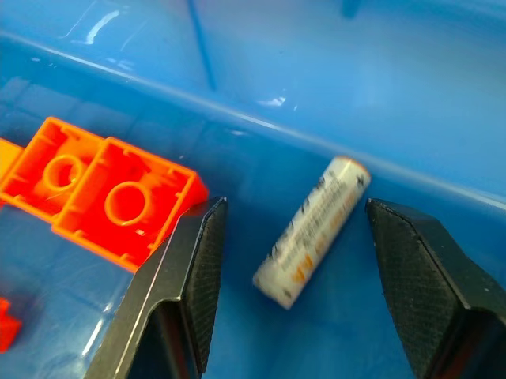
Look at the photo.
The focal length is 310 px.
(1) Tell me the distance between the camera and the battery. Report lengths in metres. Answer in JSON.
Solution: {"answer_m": 0.095}
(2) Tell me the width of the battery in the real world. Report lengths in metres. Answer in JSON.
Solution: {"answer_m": 0.014}
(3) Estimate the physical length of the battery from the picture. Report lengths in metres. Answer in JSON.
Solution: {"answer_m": 0.050}
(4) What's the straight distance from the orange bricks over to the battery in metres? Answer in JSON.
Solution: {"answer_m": 0.069}
